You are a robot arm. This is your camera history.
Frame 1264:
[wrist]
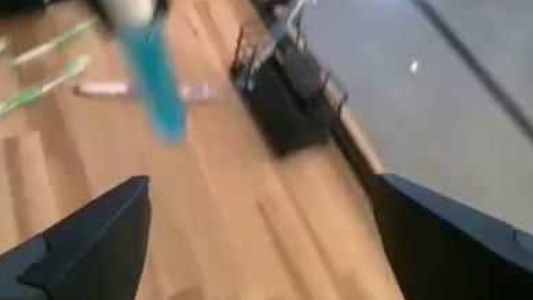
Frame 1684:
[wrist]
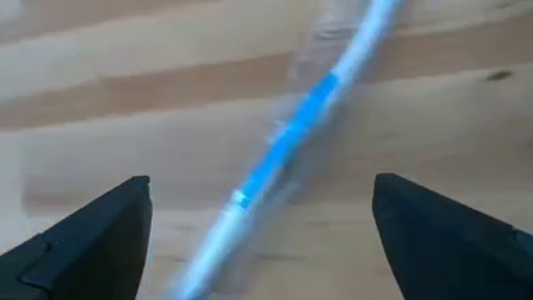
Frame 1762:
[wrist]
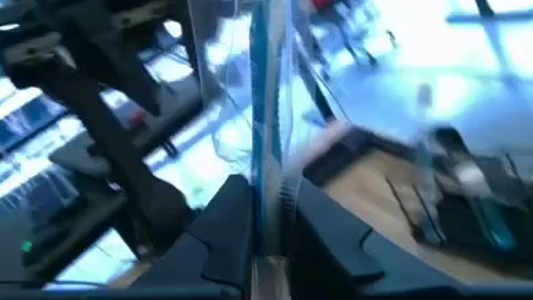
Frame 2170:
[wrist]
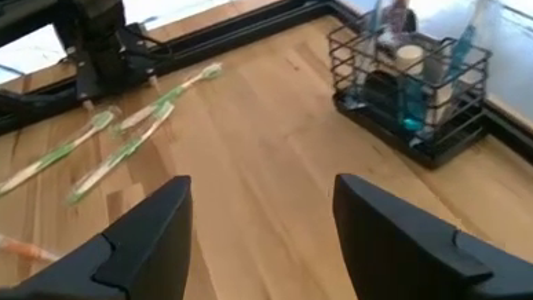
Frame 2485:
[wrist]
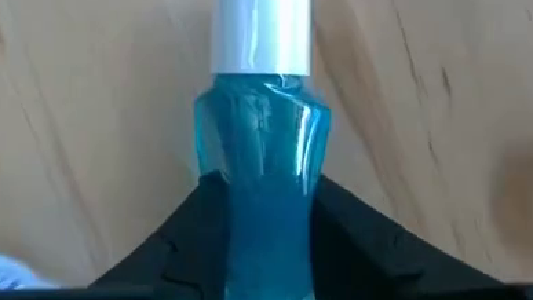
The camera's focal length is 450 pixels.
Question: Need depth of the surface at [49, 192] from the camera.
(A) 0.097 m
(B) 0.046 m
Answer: (A) 0.097 m

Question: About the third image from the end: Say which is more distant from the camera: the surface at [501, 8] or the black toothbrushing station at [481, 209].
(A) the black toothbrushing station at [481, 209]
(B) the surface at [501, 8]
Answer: (B) the surface at [501, 8]

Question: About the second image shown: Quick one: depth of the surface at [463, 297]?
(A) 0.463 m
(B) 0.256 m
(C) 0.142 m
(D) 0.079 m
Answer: (D) 0.079 m

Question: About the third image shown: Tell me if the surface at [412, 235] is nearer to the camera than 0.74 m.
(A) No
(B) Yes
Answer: (B) Yes

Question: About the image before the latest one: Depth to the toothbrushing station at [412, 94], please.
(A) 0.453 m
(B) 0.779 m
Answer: (A) 0.453 m

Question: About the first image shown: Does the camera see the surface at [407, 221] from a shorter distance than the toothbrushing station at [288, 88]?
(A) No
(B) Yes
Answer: (B) Yes

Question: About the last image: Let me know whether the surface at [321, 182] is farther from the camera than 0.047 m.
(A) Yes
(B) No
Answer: (A) Yes

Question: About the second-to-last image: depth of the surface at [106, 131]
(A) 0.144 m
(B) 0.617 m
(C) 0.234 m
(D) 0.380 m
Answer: (B) 0.617 m

